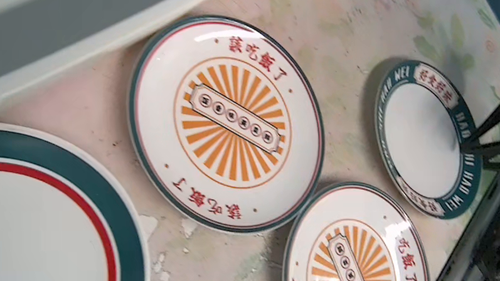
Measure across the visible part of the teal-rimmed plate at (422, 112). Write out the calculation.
Physical size ≈ 18.1 cm
Edge pixels: (413, 60), (441, 217)
Apparent size = √((441 - 413)² + (217 - 60)²) = 159 px
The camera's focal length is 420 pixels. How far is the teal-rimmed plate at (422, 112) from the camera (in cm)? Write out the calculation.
Distance = focal length × physical size / apparent size = 420 × 18.1 / 159 = 47.8 cm
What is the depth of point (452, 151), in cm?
53.7
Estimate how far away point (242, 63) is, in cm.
39.1
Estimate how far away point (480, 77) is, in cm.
61.3
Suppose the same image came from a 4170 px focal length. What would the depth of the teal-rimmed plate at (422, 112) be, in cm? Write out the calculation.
Distance = focal length × physical size / apparent size = 4170 × 18.1 / 159 = 474.7 cm
